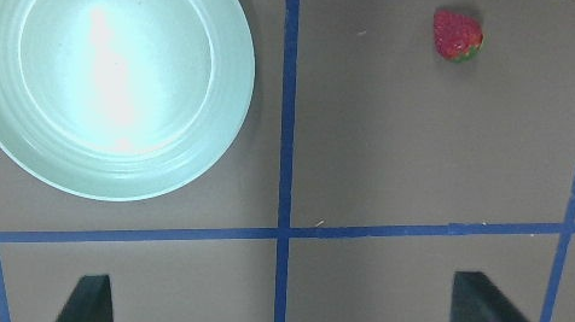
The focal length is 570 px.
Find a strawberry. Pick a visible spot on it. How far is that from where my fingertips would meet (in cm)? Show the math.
Where the fingertips would meet: pixel (280, 284), depth ~ 15.9 cm
Strawberry: pixel (457, 35), depth ~ 38.4 cm
Ahead = object depth - fingertip depth = 38.4 - 15.9 = 22.5 cm
Right of the fingertips ~ 13.6 cm
Down from the fingertips ~ -11.5 cm
Straight-line distance = sqrt(ahead**2 + right**2 + down**2) = sqrt(22.5**2 + 13.6**2 + (-11.5)**2) = 28.7 cm
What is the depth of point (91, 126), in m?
0.42
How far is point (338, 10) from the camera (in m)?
0.40
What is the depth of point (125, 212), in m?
0.45
